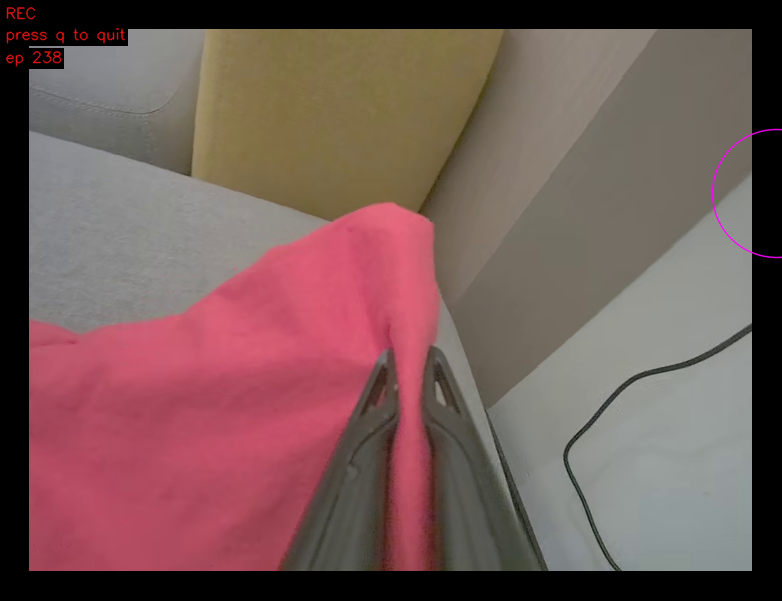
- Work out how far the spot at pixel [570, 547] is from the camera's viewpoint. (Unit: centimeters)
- 51.2 centimetres
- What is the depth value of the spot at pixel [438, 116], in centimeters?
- 45.9 centimetres
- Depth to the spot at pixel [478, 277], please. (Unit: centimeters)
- 44.7 centimetres
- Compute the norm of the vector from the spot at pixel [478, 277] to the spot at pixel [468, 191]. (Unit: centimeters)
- 11.9 centimetres
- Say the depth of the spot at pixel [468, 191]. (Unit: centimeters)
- 48.5 centimetres
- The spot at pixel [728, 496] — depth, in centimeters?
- 36.8 centimetres
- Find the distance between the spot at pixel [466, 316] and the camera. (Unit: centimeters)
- 49.0 centimetres
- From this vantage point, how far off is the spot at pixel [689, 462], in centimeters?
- 40.8 centimetres
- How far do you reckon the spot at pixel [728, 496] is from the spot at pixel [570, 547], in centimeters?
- 23.6 centimetres
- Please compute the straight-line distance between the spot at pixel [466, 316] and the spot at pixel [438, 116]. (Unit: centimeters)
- 24.7 centimetres
